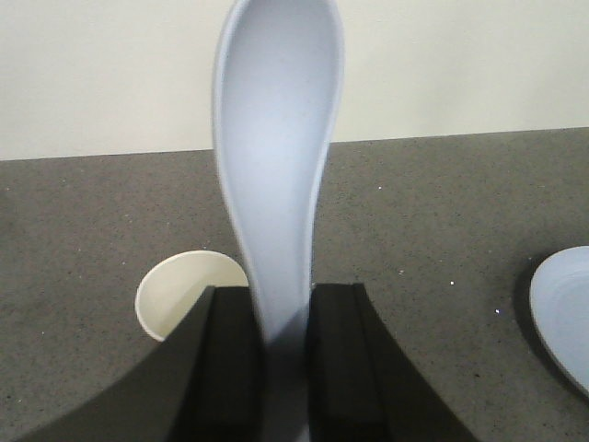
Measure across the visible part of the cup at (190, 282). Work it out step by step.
True span ≈ 9.0 cm
Edges: (137, 317), (230, 256)
Span in the image = √((230 - 137)² + (317 - 256)²) = 111 px
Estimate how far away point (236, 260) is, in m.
0.56
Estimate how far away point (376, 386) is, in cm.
7.8
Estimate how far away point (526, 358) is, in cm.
46.8
